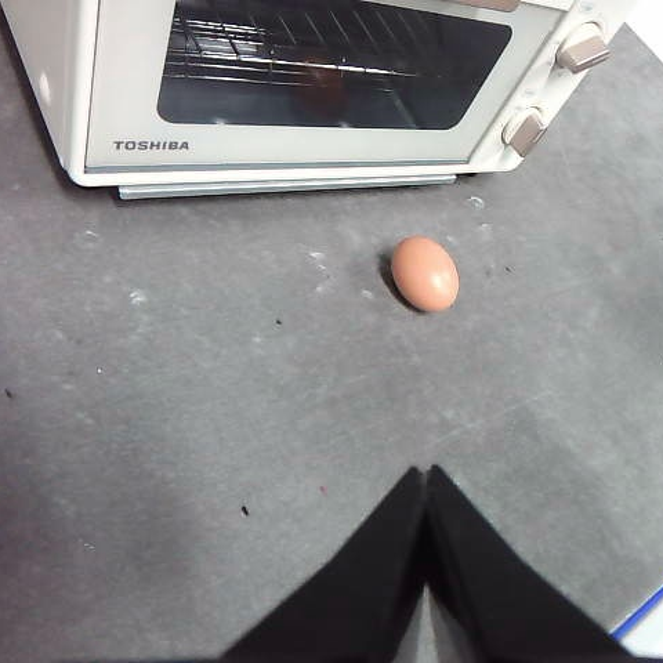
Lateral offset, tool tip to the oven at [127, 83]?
149 mm left.

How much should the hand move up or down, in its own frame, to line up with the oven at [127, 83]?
77 mm up.

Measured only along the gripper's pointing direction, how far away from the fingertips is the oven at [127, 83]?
Approx. 231 mm.

